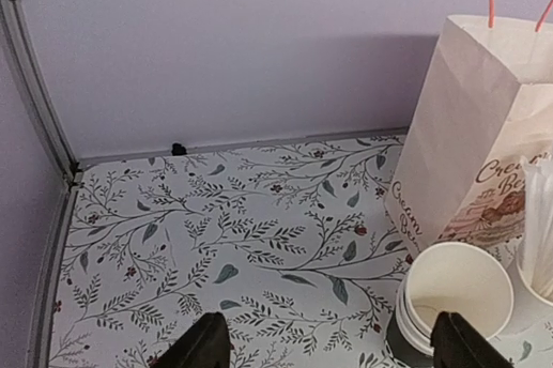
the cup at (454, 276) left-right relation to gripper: right
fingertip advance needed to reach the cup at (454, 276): 6.2 inches
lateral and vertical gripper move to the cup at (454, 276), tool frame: 4.3 inches right, 5.7 inches down
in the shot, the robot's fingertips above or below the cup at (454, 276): below
